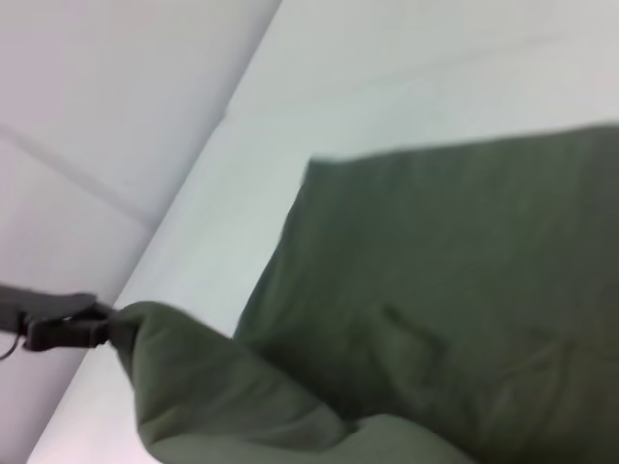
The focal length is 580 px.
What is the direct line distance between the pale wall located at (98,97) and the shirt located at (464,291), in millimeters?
About 660 mm apart.
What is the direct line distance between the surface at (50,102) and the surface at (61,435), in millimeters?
About 454 mm apart.
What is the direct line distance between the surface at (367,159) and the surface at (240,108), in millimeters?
About 387 mm apart.
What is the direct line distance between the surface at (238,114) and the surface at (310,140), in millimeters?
About 248 mm apart.
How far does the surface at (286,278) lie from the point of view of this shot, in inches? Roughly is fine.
It's 22 in away.
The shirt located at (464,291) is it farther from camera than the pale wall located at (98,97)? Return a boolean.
false
